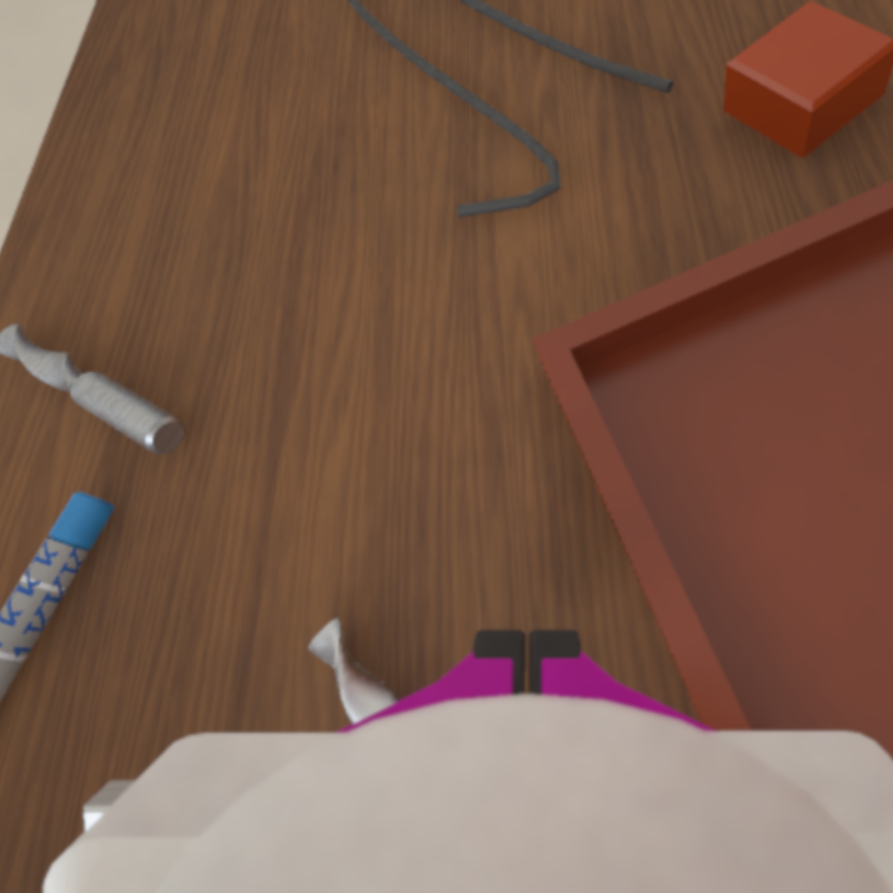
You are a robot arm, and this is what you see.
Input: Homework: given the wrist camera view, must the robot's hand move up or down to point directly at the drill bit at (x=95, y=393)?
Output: up
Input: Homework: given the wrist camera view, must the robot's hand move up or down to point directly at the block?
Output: up
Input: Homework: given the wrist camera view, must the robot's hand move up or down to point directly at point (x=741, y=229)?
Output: up
